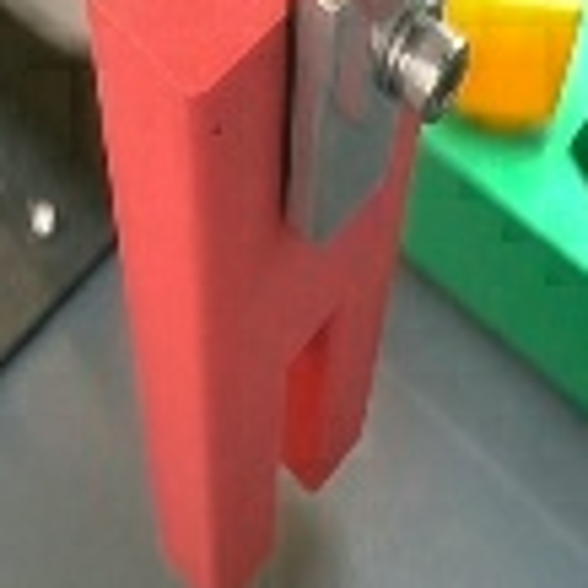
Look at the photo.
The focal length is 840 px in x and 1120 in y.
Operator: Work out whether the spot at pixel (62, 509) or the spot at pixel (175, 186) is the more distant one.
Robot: the spot at pixel (62, 509)
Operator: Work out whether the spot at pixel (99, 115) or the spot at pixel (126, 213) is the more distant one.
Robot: the spot at pixel (99, 115)
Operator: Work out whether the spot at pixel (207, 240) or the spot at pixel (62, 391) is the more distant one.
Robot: the spot at pixel (62, 391)
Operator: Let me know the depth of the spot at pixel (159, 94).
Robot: 121 millimeters
